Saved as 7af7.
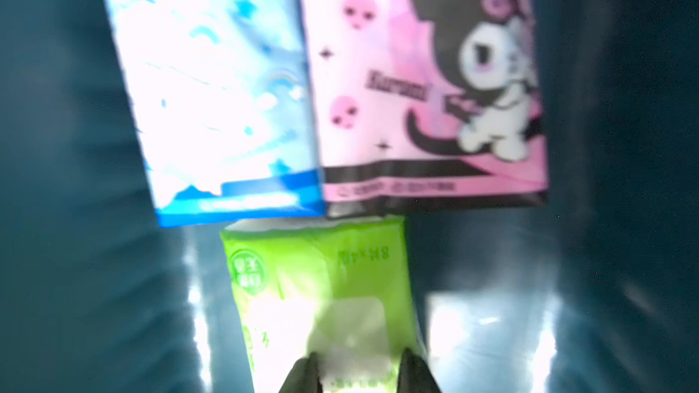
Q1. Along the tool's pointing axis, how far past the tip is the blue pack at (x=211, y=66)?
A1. 24mm

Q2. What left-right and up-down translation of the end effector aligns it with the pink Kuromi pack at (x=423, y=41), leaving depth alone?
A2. right by 14mm and up by 80mm

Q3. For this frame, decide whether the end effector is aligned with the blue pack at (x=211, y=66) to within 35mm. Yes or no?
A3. no

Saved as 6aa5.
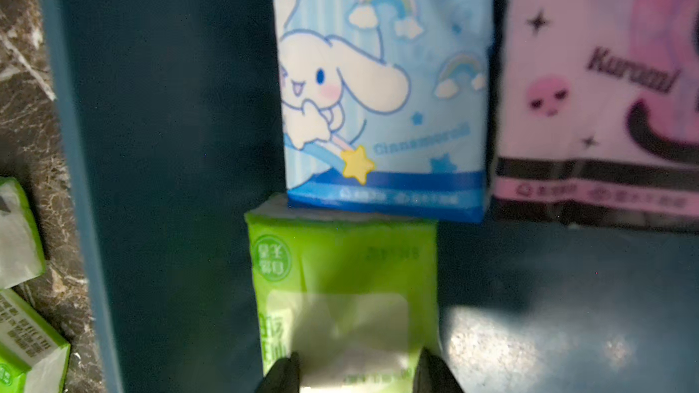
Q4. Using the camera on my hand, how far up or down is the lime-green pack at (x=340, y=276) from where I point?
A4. up by 29mm

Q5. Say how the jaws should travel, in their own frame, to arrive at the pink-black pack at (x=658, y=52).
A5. right by 52mm, up by 80mm and back by 2mm

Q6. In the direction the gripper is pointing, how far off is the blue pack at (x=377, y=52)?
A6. 16mm

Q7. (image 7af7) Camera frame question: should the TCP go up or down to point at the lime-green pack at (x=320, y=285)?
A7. up

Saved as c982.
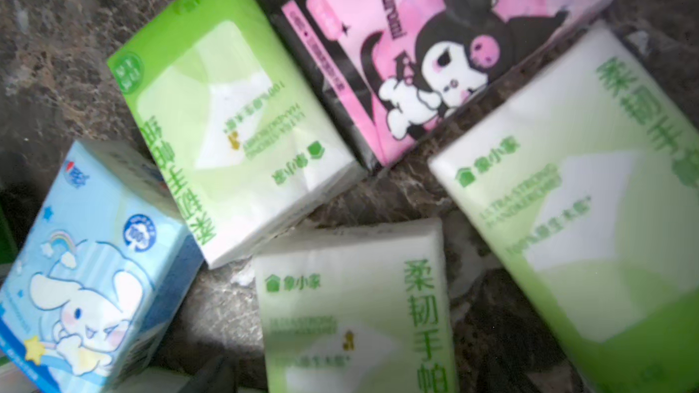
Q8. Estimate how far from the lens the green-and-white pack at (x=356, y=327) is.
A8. 88mm

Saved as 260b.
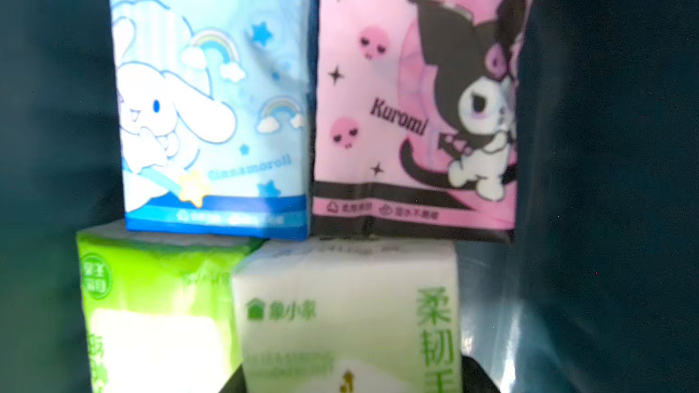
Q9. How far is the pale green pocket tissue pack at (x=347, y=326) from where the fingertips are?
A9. 33mm

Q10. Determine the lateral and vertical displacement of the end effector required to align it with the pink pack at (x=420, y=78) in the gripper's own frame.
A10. right by 15mm and up by 72mm

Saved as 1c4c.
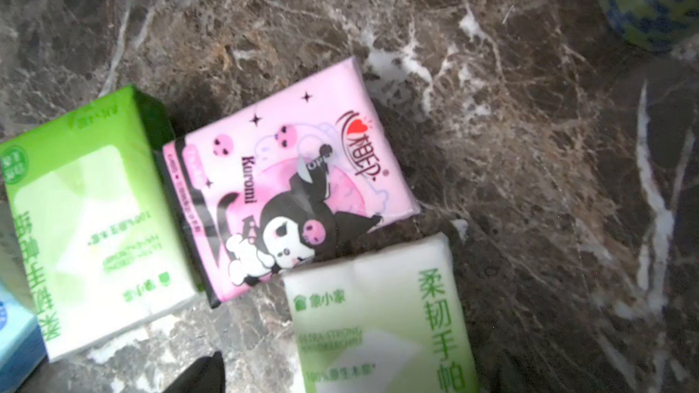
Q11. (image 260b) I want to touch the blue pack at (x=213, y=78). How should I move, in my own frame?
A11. left by 36mm, up by 71mm and forward by 23mm

